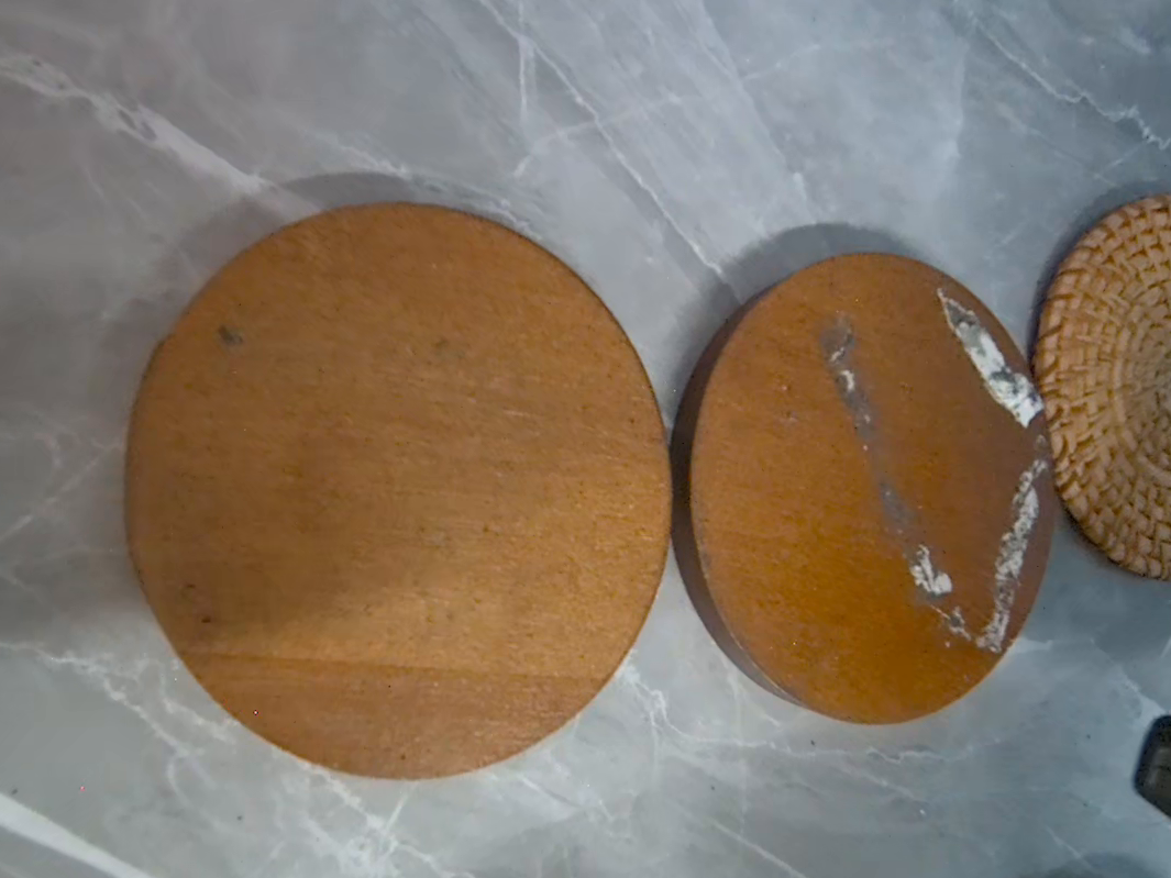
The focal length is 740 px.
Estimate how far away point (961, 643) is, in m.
0.19
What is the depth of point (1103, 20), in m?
0.22
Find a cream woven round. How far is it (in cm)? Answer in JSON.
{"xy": [1167, 325], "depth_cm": 22.0}
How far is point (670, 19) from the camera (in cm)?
17.8
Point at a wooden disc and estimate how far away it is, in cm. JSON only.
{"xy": [404, 476], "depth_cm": 14.8}
